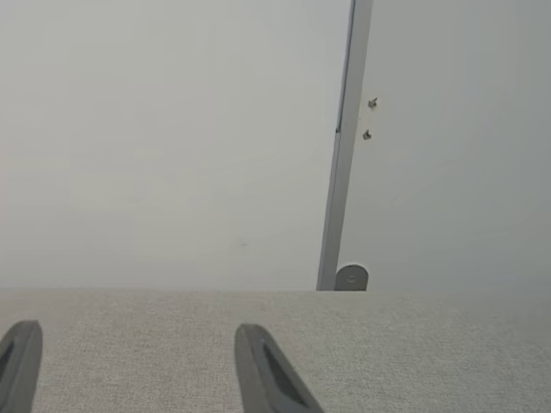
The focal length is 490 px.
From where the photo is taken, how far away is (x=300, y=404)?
84 mm

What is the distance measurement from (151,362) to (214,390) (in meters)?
0.049

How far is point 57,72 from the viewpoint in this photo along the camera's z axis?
1.726 ft

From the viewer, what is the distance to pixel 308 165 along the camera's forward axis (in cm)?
62.4

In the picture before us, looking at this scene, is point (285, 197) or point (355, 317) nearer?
point (355, 317)

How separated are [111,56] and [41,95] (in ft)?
0.305

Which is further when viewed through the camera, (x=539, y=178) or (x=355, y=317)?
(x=539, y=178)

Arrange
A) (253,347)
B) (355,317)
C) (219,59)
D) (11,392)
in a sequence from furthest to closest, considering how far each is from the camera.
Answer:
(219,59) → (355,317) → (253,347) → (11,392)

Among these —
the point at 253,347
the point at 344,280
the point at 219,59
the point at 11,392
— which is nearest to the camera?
the point at 11,392

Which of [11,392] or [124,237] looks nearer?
[11,392]

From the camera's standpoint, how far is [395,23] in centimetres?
60.8

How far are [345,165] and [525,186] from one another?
0.749 ft

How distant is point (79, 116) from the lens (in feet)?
1.798

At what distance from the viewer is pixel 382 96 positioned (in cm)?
63.5

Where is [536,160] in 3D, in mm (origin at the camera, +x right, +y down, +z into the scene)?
(303, -52, 695)

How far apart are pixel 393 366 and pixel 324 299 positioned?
9.8 centimetres

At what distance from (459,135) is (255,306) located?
0.381 meters

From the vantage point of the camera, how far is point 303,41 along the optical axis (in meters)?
0.569

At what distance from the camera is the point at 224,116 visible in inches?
22.95

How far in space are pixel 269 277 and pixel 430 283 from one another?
21.9cm

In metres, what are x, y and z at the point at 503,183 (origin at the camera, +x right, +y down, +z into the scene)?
(0.270, -0.025, 0.699)

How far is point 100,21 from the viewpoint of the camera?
51.9 cm

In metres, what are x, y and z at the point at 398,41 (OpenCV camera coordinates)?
(0.129, -0.182, 0.616)
